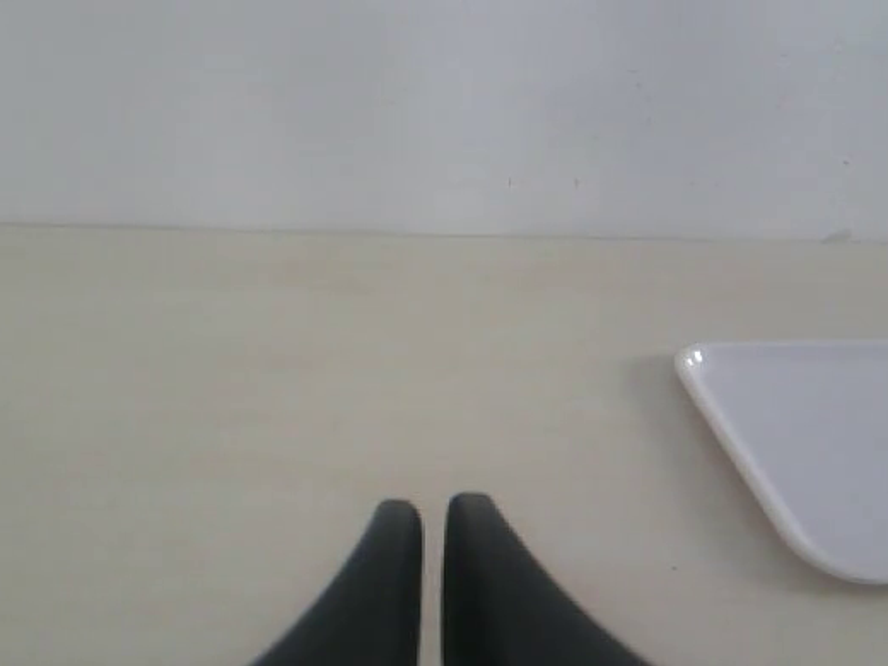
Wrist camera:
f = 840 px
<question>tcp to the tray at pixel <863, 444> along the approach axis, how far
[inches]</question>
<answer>12.0</answer>
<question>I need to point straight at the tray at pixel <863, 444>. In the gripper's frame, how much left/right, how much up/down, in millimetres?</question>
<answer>225 to the right and 121 down</answer>
